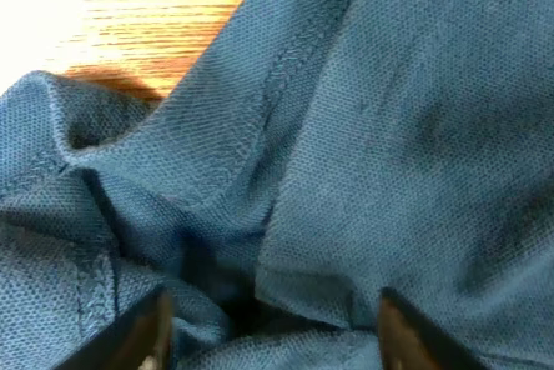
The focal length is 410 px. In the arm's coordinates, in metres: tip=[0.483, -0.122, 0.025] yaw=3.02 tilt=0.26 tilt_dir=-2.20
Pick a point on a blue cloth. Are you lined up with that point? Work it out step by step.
Blue cloth: pixel (406, 139)
Spot straight below the gripper: (268, 285)
Offset right in the picture: about 0.035 m
Offset up in the picture: about 0.037 m
Picture right, in the arm's axes = (cos(yaw), sin(yaw)) = (cos(3.02), sin(3.02)) = (-0.993, 0.121)
Picture up, in the arm's axes = (-sin(yaw), cos(yaw)) = (-0.121, -0.993)
Move = offset right * picture right + offset up * picture up = 0.035 * (-0.993, 0.121) + 0.037 * (-0.121, -0.993) = (-0.039, -0.033) m
Target = tip + move = (0.483, -0.122) + (-0.039, -0.033) = (0.444, -0.155) m
Length of the move = sqrt((-0.039)^2 + (-0.033)^2) = 0.051 m
Lined up (within 0.02 m)? 0.051 >= 0.02, so no
